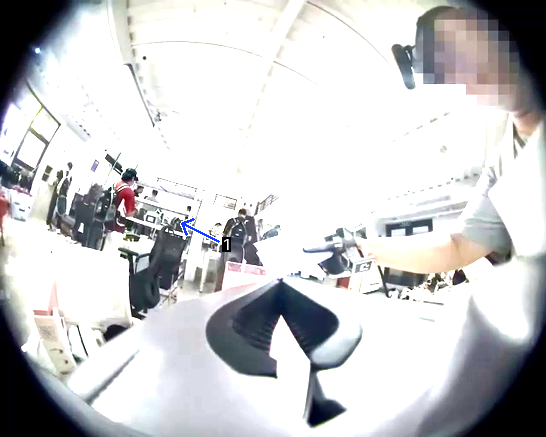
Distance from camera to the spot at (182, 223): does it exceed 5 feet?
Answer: yep
